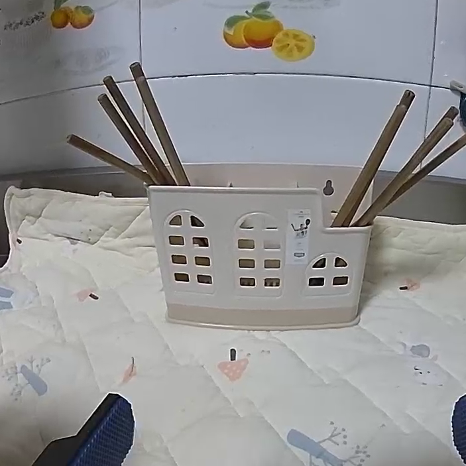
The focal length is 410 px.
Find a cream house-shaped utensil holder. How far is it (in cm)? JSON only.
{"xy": [258, 258], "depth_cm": 35.1}
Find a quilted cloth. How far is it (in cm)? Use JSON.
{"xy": [265, 398], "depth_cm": 31.8}
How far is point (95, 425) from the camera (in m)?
0.089
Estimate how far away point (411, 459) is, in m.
0.268
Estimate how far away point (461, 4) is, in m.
0.343
